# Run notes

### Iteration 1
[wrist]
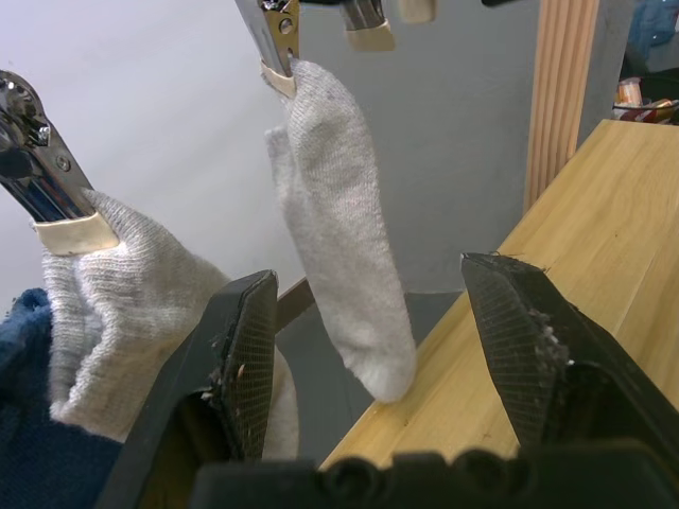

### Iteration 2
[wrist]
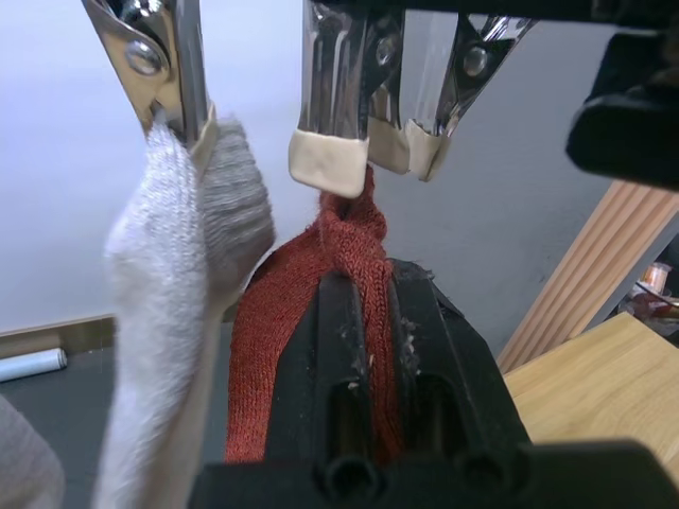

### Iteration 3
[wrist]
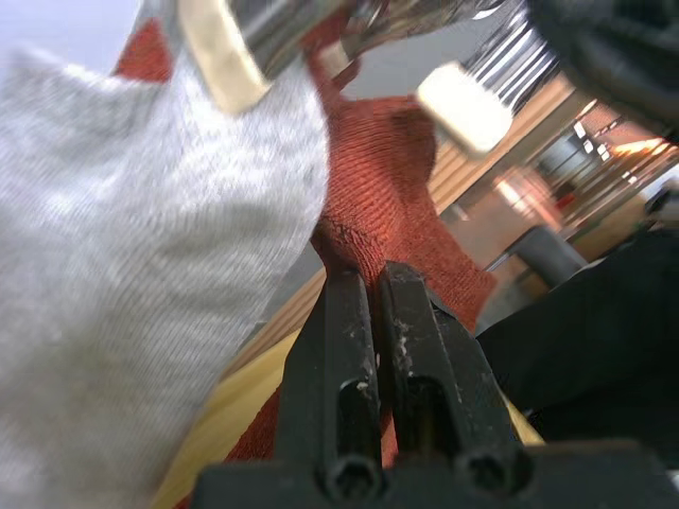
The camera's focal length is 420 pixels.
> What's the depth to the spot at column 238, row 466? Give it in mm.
Its depth is about 52 mm.
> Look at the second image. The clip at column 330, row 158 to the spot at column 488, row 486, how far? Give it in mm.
79 mm
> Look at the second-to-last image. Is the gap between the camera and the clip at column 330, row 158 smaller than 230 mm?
Yes.
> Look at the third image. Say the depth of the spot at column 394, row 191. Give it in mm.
It's roughly 108 mm from the lens.
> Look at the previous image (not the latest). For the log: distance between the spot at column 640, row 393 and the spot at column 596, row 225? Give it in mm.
Close to 131 mm.
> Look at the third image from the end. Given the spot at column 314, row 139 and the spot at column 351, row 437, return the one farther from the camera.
The spot at column 351, row 437 is further.
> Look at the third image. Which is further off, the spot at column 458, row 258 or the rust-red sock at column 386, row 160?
The spot at column 458, row 258 is the more distant one.
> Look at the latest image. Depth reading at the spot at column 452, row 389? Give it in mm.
It's roughly 61 mm from the lens.
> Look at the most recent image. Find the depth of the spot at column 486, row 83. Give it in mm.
The camera is 90 mm from the spot at column 486, row 83.
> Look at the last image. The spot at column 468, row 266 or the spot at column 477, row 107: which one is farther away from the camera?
The spot at column 468, row 266, by depth.
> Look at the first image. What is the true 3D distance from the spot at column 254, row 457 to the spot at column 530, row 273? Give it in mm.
Somewhere around 63 mm.
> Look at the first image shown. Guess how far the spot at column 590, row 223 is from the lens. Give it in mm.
The camera is 334 mm from the spot at column 590, row 223.
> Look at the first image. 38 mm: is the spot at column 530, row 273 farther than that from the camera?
Yes.
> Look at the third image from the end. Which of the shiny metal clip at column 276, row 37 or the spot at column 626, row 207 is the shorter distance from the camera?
It's the shiny metal clip at column 276, row 37.
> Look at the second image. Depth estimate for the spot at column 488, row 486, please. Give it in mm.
The camera is 47 mm from the spot at column 488, row 486.
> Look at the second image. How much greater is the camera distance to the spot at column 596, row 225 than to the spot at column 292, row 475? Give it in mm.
Depth difference is 268 mm.
